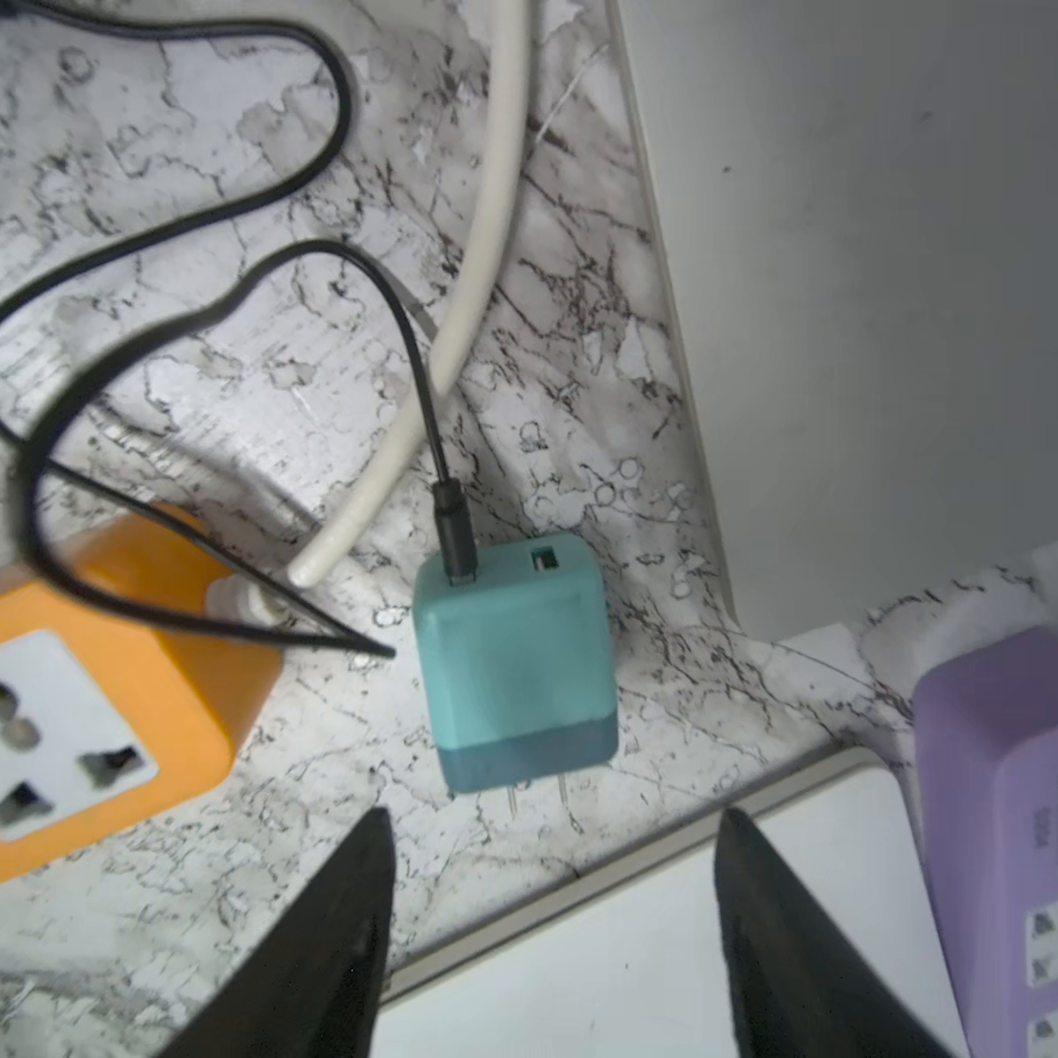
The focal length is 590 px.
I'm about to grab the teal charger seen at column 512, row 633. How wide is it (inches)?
1.5 inches

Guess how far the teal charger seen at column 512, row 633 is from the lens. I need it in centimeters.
12.1 centimeters

